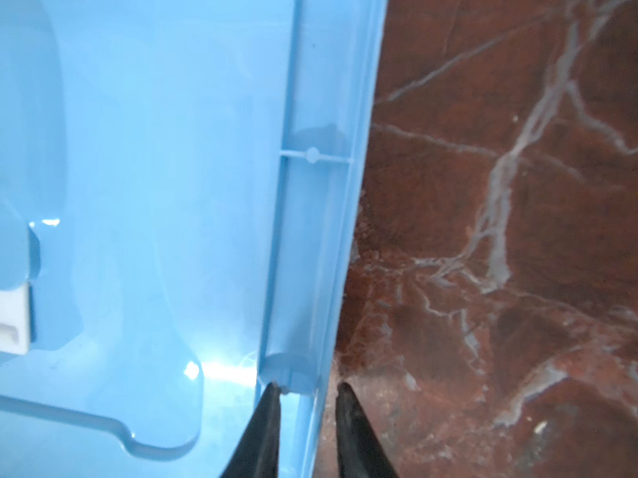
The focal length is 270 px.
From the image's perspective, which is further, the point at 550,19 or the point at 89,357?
the point at 89,357

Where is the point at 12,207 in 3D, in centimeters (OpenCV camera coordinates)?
(-11.0, -1.1, 9.1)

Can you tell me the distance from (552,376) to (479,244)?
5.4 centimetres

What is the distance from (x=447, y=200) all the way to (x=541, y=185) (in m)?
0.028

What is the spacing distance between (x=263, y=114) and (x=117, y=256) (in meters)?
0.070

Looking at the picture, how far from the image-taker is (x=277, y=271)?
9.3cm

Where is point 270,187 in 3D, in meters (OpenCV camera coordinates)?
(-0.016, -0.016, 0.087)

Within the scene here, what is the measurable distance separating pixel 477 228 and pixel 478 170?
0.058 feet

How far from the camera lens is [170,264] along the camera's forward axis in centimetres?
9.4

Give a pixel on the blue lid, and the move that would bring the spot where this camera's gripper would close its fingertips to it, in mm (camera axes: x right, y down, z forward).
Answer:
(140, 165), offset (-54, -74, -6)

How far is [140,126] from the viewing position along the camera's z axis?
0.085 meters

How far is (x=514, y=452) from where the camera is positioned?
4.20 inches

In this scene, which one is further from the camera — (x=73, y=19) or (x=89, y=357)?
(x=89, y=357)

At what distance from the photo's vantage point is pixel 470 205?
90 mm

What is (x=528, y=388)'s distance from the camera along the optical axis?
0.101 meters

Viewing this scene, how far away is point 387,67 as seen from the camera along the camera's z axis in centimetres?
8.3

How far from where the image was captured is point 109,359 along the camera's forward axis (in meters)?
0.102
